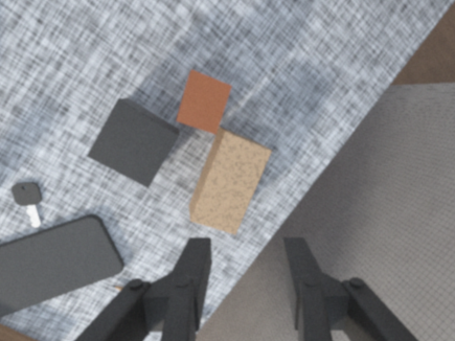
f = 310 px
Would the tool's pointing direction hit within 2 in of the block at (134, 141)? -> no
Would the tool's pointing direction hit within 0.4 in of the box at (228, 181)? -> no
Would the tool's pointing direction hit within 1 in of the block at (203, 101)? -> no
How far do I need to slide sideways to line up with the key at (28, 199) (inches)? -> 8.5 in left
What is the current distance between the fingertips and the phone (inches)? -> around 11.2 in
